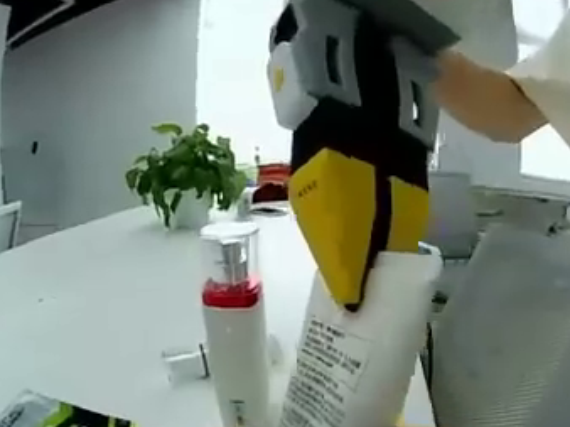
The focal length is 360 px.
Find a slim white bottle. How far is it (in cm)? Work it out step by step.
Position in the image: (235, 319)
Edges: (206, 332), (265, 327)
Size in pixels = √((265 − 206)² + (332 − 327)²) = 59 px
Actual size ≈ 4.0 cm
Depth = focal length × actual size ÷ size in pixels = 360 × 4.0 ÷ 59 = 24.4 cm
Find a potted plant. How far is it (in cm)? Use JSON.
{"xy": [193, 174], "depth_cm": 98.8}
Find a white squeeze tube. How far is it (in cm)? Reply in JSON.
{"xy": [343, 404], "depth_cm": 10.4}
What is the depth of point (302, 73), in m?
0.109
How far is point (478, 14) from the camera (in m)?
0.115
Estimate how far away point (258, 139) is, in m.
2.464
